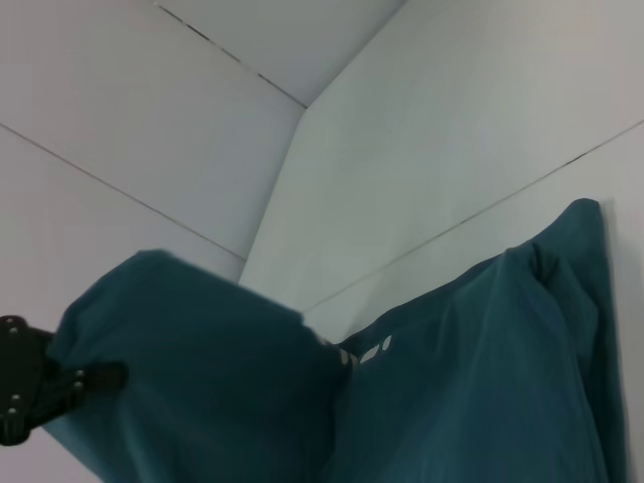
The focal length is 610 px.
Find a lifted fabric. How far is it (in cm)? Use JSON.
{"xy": [202, 382], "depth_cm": 45.3}
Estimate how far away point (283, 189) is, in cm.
112.8
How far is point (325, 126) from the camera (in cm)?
110.3
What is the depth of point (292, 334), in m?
0.494
